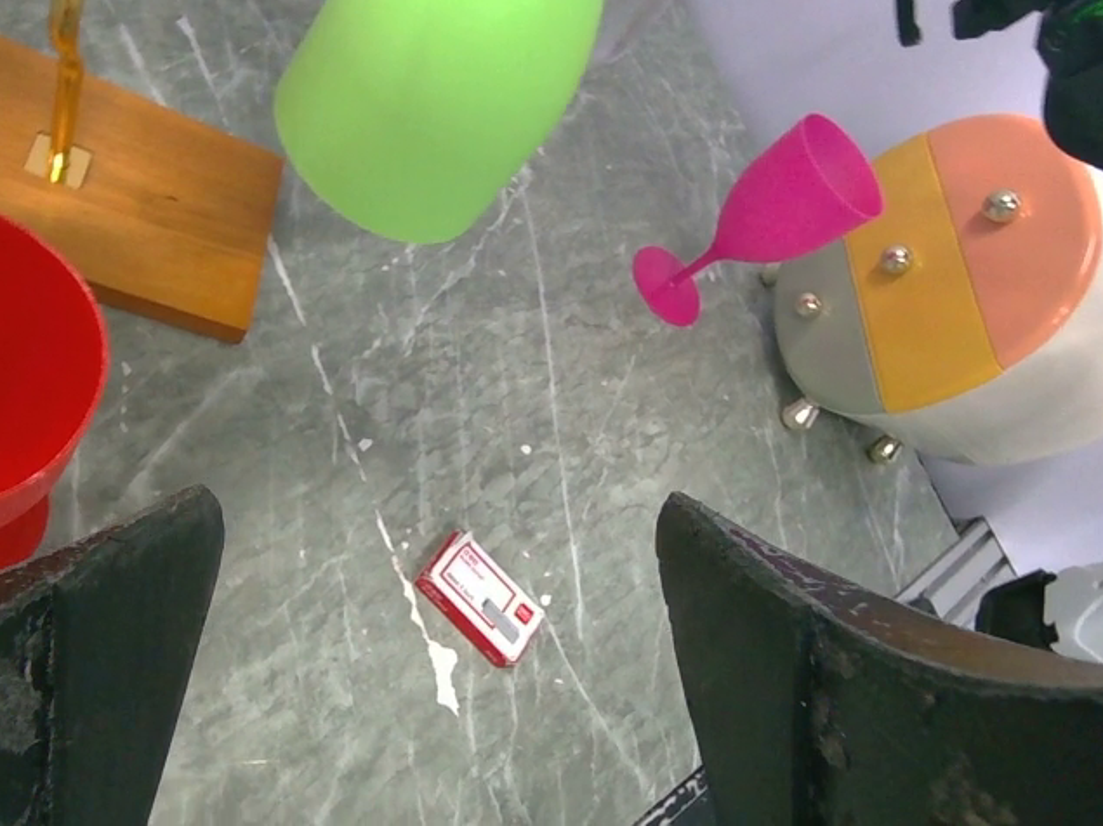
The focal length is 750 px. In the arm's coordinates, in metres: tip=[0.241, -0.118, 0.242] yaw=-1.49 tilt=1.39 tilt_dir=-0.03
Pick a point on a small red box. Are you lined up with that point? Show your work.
Small red box: pixel (466, 583)
Where the gripper would land if lowered straight down: (175, 656)
Offset right in the picture ≈ 0.140 m
Offset up in the picture ≈ 0.049 m
Picture right, in the arm's axes = (cos(yaw), sin(yaw)) = (cos(-1.49), sin(-1.49)) = (0.081, -0.997)
Picture up, in the arm's axes = (-sin(yaw), cos(yaw)) = (0.997, 0.081)
Move = offset right * picture right + offset up * picture up = 0.140 * (0.081, -0.997) + 0.049 * (0.997, 0.081) = (0.060, -0.136) m
Target = tip + move = (0.241, -0.118) + (0.060, -0.136) = (0.301, -0.254) m
Distance to move = sqrt(0.060^2 + (-0.136)^2) = 0.149 m
Lined up (within 0.02 m)? 0.149 >= 0.02, so no
